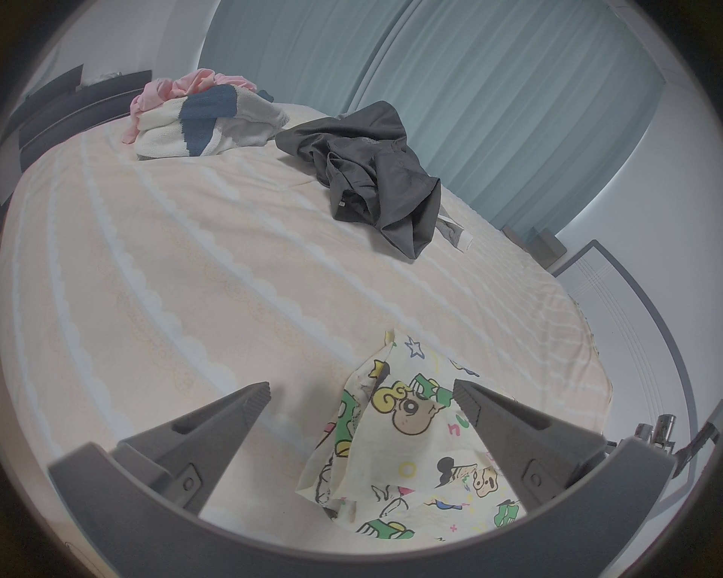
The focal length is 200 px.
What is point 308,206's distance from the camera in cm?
26.8

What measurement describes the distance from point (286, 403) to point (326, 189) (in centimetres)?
33.1

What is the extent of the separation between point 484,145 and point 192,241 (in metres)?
1.50

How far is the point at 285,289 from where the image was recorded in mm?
174

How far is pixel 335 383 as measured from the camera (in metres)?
0.14

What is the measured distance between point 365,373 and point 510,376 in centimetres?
26.1

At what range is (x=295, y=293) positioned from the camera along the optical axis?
0.577 feet

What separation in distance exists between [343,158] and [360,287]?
0.20 meters

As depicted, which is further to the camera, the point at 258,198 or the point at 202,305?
the point at 258,198

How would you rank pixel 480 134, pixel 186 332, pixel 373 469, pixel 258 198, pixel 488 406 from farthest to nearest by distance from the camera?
pixel 480 134, pixel 258 198, pixel 186 332, pixel 373 469, pixel 488 406

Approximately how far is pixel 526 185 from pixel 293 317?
5.459ft

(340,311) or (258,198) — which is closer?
(340,311)

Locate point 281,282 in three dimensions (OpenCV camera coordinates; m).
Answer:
(-0.075, -0.006, 0.176)

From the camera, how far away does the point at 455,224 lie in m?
0.44

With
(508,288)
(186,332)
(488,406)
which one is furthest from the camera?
(508,288)

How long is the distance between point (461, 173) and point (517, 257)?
28.04 inches

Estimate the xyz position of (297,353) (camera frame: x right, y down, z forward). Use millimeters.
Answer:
(-49, 50, 146)

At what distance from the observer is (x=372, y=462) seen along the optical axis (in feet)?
0.30

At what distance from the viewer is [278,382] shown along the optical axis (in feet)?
0.41

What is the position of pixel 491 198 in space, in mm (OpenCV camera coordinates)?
(923, -641, 1137)

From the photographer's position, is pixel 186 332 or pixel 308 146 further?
pixel 308 146

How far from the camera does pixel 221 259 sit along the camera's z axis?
0.16 meters

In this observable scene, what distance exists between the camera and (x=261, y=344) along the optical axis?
0.447 ft
